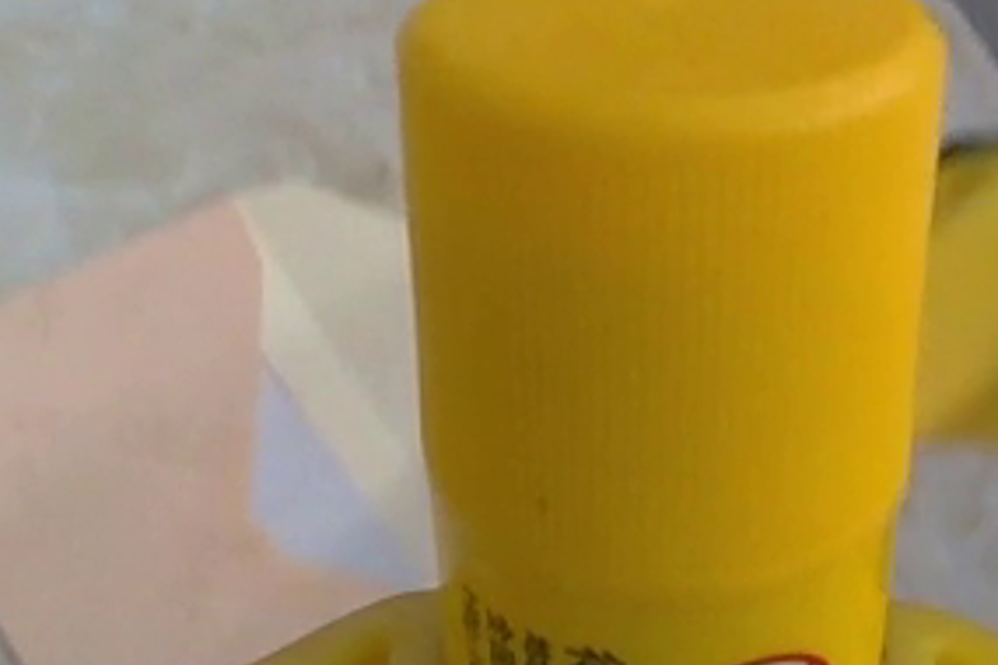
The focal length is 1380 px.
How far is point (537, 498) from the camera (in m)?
0.062
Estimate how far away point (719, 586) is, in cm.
6.2
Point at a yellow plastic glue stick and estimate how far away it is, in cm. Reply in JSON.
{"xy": [667, 348], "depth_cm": 5.7}
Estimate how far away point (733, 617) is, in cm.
6.4
